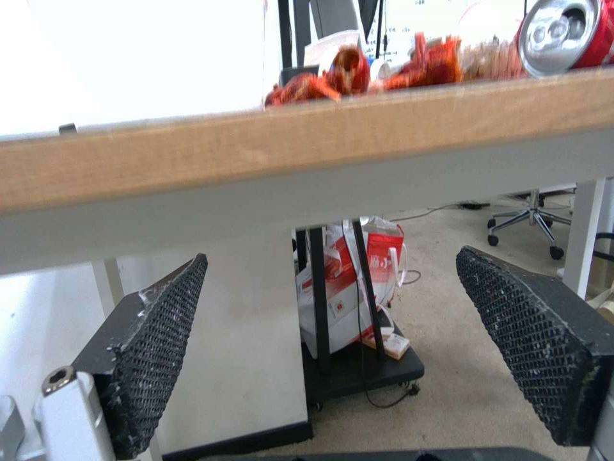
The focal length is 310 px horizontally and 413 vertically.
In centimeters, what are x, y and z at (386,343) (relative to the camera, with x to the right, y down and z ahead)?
(30.2, 30.7, 118.9)

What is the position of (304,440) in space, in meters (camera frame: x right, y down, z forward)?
(-0.011, 0.495, 1.002)

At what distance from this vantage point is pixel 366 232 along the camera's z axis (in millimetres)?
1303

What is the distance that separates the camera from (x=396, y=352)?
1.149m

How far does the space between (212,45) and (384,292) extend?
990 mm

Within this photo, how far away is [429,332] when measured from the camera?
140.4cm

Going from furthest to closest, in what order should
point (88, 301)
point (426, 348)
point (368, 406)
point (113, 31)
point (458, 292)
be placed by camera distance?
point (458, 292) → point (426, 348) → point (368, 406) → point (88, 301) → point (113, 31)

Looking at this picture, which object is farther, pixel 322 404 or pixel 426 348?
pixel 426 348

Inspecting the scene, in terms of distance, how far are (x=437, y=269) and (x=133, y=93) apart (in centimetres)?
177.9

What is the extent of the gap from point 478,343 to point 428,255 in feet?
2.844

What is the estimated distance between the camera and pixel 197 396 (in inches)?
37.20

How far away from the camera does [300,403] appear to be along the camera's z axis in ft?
3.304

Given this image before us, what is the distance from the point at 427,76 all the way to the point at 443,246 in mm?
2250

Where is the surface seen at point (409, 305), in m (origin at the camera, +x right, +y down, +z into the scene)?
(0.532, 0.268, 1.620)

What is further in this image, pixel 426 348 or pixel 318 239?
pixel 426 348

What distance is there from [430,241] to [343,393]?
1.555 meters

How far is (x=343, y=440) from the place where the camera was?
3.216ft

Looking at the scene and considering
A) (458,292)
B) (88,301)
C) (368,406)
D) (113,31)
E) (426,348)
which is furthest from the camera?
(458,292)

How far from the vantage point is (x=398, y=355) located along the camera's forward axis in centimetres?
114.3

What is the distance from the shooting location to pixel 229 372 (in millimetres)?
946

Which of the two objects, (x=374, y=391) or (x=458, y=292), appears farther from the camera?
(x=458, y=292)

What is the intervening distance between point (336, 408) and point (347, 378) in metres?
0.091

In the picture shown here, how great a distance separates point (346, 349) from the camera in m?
1.215
